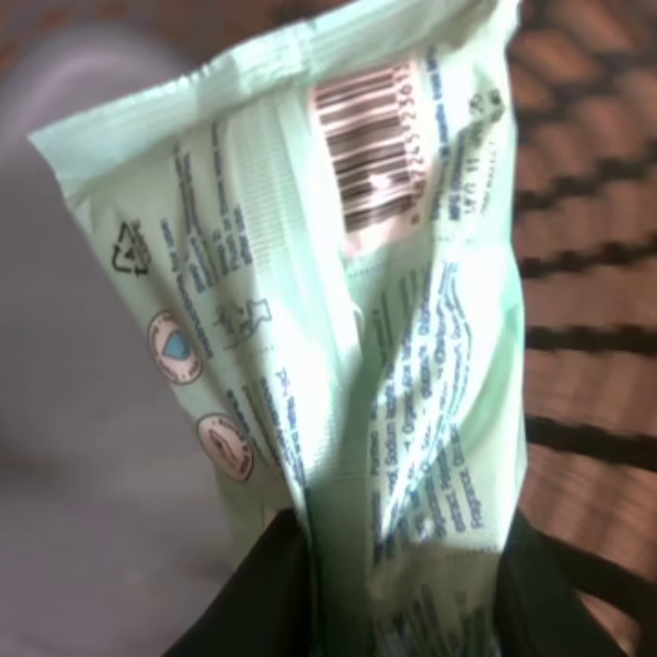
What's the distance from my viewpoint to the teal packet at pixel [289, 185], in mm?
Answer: 79 millimeters, roughly.
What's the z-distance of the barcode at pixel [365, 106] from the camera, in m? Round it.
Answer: Depth: 0.08 meters.
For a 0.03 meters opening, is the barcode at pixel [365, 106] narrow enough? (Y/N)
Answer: Y
